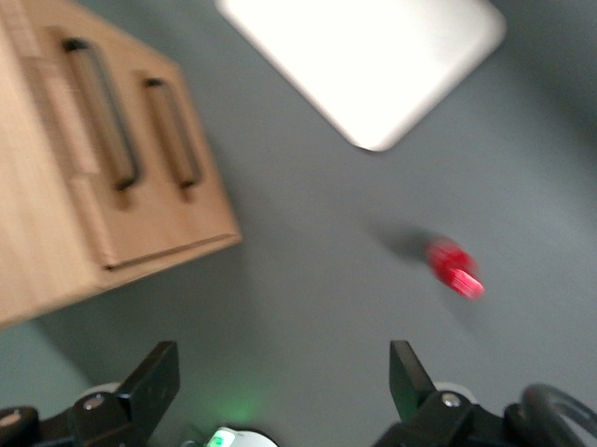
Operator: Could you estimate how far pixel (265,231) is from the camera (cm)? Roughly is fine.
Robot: 64 cm.
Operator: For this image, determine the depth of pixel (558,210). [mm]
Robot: 528 mm.
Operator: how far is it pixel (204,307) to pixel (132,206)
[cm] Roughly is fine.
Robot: 35 cm.
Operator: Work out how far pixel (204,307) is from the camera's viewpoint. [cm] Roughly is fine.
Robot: 69 cm.
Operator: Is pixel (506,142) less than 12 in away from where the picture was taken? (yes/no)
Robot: No.
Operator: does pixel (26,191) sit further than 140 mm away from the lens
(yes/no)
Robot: Yes.
